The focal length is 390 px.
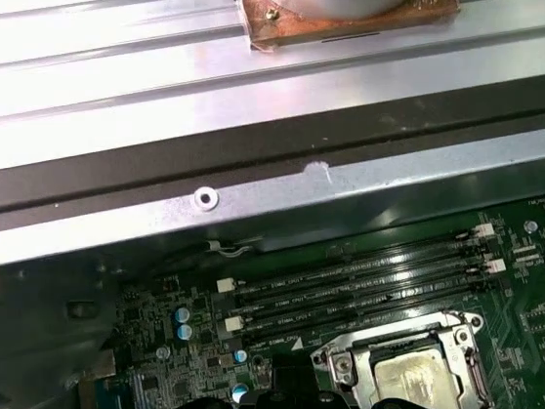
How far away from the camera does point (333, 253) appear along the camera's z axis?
0.732 feet

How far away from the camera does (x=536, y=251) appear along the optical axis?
23.2 centimetres

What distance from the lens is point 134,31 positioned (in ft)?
0.909

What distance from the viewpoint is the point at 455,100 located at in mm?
82

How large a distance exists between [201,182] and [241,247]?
126 mm

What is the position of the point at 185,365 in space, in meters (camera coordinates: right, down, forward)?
(-0.047, 0.087, 0.206)

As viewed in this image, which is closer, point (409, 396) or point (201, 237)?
point (201, 237)

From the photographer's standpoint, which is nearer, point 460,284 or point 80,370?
point 80,370

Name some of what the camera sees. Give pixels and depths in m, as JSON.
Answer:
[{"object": "cpu", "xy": [413, 379], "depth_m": 0.203}]

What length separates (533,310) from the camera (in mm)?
223

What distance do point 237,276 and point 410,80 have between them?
18.6 centimetres

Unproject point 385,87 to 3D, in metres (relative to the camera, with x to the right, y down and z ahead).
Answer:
(0.080, -0.083, 0.278)

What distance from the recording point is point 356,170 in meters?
0.079

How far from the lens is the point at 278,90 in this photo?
10.72 inches

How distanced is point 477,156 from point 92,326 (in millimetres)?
141

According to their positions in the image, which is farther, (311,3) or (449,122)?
(311,3)

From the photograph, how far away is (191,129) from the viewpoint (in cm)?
26.1

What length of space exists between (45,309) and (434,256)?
19.7cm
